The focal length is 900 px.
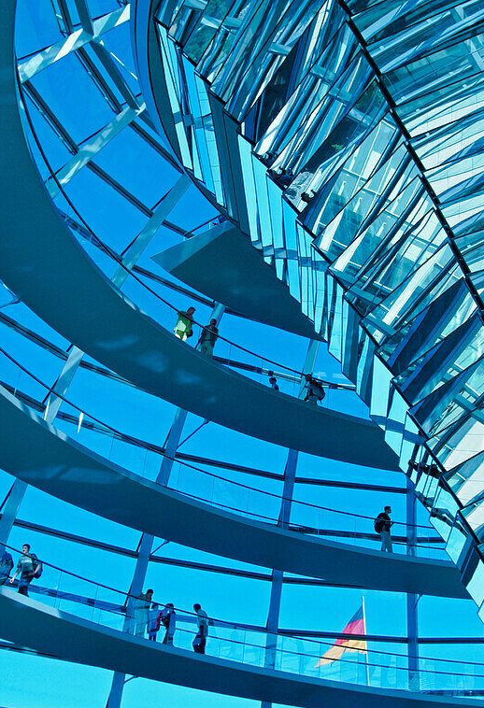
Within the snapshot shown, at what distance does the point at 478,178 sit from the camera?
9166mm

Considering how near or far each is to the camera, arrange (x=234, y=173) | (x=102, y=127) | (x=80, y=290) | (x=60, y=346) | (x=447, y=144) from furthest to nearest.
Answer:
(x=60, y=346) → (x=102, y=127) → (x=80, y=290) → (x=234, y=173) → (x=447, y=144)

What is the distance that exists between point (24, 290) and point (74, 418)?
25.0 feet

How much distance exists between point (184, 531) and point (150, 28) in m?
11.8

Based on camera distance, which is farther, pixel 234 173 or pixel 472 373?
pixel 234 173

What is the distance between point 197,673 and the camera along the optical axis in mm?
19386

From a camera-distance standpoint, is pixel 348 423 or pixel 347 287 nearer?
pixel 347 287

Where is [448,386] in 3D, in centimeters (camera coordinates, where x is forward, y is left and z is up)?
(1081, -249, -39)

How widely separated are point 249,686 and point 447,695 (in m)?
4.76

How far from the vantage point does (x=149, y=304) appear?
2050 cm

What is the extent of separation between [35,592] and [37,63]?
9.91 m

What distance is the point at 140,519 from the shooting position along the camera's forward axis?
1996 centimetres

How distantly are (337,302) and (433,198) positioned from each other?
3.26 meters

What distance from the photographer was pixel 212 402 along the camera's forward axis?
19922 millimetres

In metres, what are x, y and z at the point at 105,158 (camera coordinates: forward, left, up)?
(21.27, 3.20, 4.58)

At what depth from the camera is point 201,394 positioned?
775 inches

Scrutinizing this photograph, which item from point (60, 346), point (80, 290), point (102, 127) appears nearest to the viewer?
point (80, 290)

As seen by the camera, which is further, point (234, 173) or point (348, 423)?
point (348, 423)

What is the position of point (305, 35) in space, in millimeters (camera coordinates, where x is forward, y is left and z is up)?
(9614, -671, 3379)

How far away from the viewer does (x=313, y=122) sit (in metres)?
10.5

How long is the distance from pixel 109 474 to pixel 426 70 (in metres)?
11.4

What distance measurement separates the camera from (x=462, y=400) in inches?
419

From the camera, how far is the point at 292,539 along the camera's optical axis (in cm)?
2039
